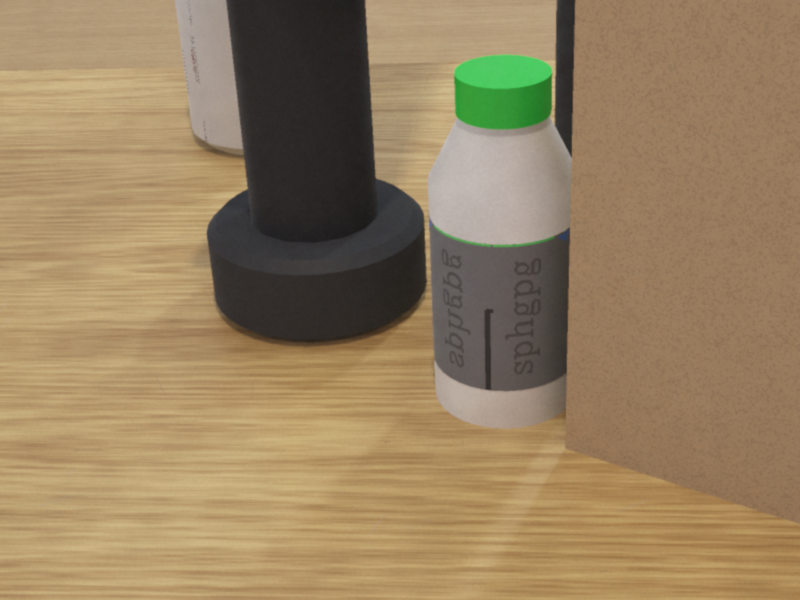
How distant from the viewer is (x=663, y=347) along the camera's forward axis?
0.38m

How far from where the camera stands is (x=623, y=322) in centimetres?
38.6

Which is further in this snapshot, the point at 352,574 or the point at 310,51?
the point at 310,51

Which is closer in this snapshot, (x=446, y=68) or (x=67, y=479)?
(x=67, y=479)

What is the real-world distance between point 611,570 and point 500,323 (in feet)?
0.28

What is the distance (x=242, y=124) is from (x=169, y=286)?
3.48 inches

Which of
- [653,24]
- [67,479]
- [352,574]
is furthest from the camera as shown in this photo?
[67,479]

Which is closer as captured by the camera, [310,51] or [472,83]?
[472,83]

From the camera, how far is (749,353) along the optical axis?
367mm

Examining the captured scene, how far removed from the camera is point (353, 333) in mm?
482

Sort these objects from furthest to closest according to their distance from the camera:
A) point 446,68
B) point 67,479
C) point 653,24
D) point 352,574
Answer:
1. point 446,68
2. point 67,479
3. point 352,574
4. point 653,24

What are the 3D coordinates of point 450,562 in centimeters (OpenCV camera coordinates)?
(1.5, 7.6, 37.6)

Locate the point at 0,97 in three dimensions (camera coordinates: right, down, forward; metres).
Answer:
(-0.226, -0.114, 0.730)

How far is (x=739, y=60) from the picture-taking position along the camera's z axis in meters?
0.33

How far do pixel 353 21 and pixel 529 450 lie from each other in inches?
6.27

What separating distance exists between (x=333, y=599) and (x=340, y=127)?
0.575ft

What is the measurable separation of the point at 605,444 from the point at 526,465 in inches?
1.02

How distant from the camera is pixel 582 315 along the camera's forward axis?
0.39 m

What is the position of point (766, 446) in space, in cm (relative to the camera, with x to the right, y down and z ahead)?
(10.7, 4.3, 37.8)

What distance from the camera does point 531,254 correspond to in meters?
0.40

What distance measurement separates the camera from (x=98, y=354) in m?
0.48

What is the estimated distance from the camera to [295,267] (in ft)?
1.53

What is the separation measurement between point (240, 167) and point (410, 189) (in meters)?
0.09
